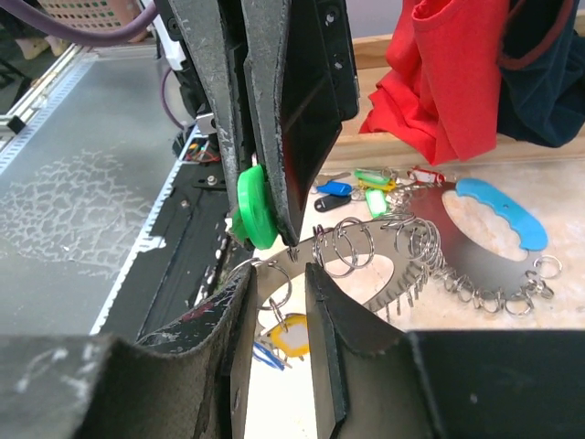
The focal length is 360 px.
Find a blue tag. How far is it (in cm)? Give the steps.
Pixel: (334, 187)
Endpoints: (320, 185), (351, 191)
Size in the image = sqrt((351 - 320)^2 + (191 - 185)^2) = 32 px
Real size: about 4.1 cm
Depth = focal length * real size / size in the image = 360 * 4.1 / 32 = 46.1 cm
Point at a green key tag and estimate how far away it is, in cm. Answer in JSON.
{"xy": [375, 196], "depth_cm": 44.5}
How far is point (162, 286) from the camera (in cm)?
43.3
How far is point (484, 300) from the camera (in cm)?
35.2
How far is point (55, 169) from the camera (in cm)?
60.3
